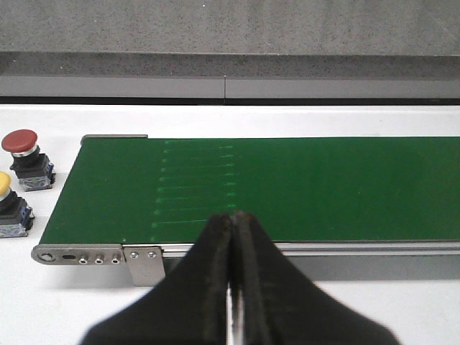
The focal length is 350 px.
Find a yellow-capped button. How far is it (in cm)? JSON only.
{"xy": [5, 180], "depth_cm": 36.2}
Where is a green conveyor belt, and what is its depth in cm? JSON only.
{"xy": [141, 190], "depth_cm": 35.4}
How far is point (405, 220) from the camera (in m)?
0.336
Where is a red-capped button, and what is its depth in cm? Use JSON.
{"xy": [19, 140], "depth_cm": 40.8}
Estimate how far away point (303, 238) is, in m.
0.316
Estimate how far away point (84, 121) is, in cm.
53.7
